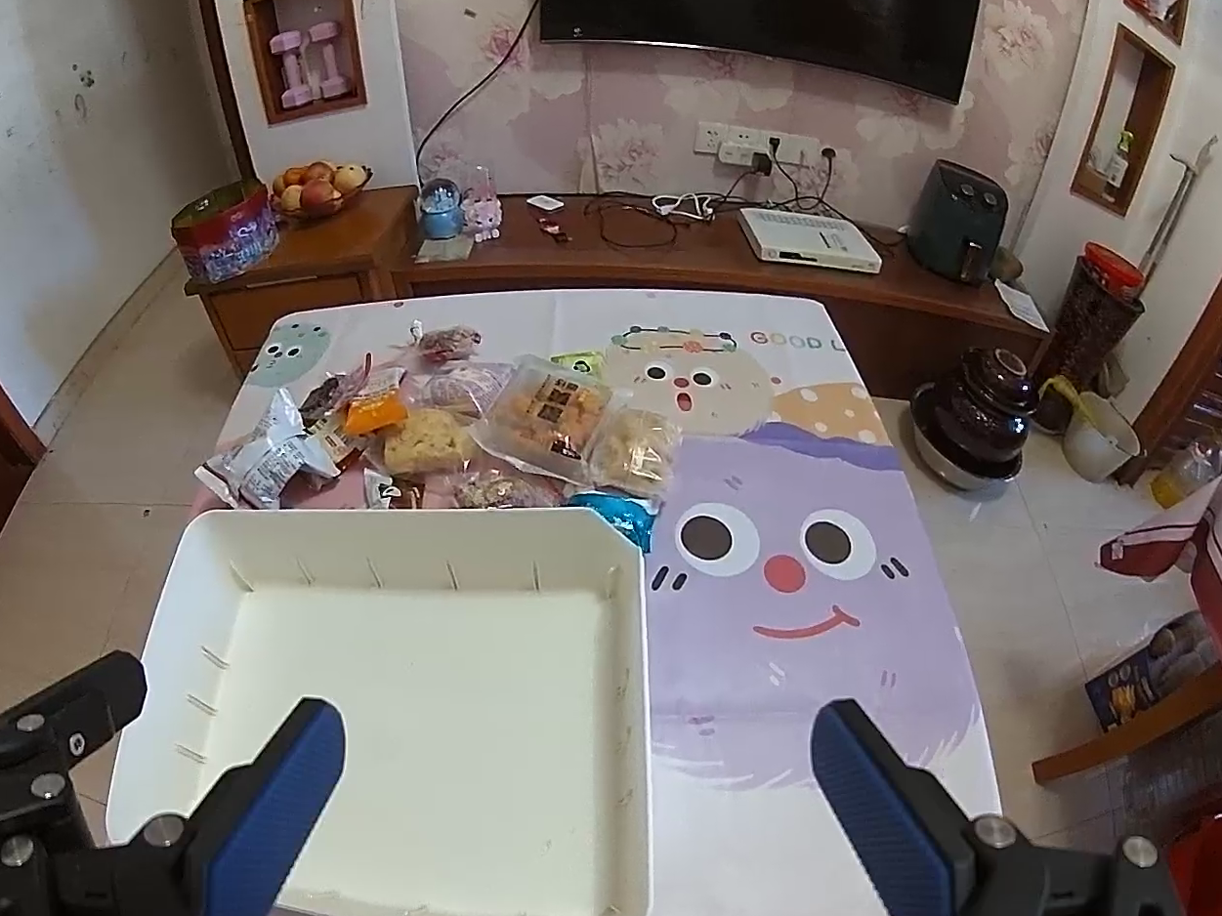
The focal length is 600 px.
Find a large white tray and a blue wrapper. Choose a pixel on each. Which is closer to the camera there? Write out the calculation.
Large white tray: pixel (475, 648), depth ≈ 39.9 cm
Blue wrapper: pixel (643, 517), depth ≈ 43.9 cm
Compare the depths: 39.9 < 43.9
Closer: large white tray
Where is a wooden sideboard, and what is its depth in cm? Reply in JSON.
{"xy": [908, 322], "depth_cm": 126.9}
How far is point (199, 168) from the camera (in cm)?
209.0
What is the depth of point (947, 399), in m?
1.27
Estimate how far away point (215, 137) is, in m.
2.12
